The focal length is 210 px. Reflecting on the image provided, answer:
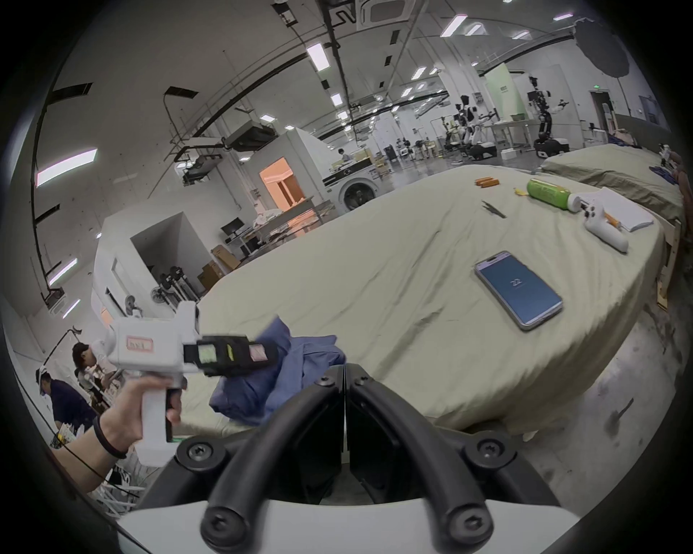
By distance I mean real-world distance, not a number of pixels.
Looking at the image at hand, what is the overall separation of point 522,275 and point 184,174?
7699 mm

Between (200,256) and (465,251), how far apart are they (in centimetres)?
655.7

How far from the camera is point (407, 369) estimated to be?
23.2 centimetres

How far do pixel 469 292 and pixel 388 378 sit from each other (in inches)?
6.77

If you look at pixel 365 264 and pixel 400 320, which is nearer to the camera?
pixel 400 320

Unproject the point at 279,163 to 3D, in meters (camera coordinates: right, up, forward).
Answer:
(-2.420, 4.102, 6.409)

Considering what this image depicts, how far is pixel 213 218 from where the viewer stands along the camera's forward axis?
5.406m

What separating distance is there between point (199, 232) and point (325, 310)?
622.2cm

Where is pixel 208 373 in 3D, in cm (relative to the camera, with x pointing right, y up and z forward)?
(-16.3, -11.4, 18.9)

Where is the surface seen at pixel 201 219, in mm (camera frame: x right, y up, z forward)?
(-4334, 1748, 4995)

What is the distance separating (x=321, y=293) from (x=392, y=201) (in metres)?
0.650

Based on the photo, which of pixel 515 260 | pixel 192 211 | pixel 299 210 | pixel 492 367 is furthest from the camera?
pixel 192 211

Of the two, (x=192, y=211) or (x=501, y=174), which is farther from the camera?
(x=192, y=211)

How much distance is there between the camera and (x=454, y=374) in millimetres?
193

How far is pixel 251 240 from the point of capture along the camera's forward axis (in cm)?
613.6

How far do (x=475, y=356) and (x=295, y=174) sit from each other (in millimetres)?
7479

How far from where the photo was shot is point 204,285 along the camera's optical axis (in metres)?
5.282

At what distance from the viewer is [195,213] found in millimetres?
4792

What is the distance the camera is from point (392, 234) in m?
0.601

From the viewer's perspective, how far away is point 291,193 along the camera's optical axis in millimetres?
7089

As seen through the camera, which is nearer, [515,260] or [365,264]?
[515,260]

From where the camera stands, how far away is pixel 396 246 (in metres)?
0.517

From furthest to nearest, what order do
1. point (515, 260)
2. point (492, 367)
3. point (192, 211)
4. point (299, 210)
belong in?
1. point (192, 211)
2. point (299, 210)
3. point (515, 260)
4. point (492, 367)
